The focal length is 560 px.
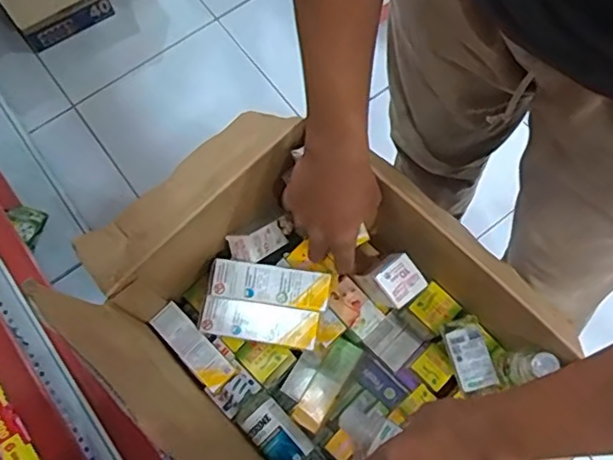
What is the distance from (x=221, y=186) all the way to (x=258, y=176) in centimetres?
4.4

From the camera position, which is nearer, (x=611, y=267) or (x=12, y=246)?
(x=611, y=267)

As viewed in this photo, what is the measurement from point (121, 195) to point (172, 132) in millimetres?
207

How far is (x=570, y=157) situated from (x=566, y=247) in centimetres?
13.8

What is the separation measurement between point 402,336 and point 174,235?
0.290 m

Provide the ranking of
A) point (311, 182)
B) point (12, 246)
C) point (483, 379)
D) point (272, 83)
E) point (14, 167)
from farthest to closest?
point (272, 83), point (14, 167), point (12, 246), point (483, 379), point (311, 182)

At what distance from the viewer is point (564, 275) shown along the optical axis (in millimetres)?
634

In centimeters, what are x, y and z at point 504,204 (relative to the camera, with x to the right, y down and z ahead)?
(43.6, -5.7, 124.0)

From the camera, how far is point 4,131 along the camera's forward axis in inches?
47.02

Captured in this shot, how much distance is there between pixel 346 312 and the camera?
24.08 inches

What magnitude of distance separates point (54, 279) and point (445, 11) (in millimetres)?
871

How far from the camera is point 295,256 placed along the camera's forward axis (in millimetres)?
625

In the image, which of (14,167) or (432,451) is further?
(14,167)

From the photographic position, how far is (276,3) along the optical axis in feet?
4.540

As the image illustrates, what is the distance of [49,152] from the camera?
1.227 m

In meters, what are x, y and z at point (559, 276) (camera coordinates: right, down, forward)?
(0.288, 0.053, 0.640)

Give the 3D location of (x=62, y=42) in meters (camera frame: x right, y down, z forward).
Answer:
(-0.592, -0.456, 1.366)

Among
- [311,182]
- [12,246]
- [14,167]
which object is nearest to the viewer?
[311,182]

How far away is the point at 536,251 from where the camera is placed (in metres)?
0.622

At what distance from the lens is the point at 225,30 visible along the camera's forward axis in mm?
1393

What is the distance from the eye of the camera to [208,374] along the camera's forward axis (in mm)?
570

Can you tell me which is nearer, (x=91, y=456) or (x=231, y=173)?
(x=231, y=173)

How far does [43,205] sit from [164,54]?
0.498m
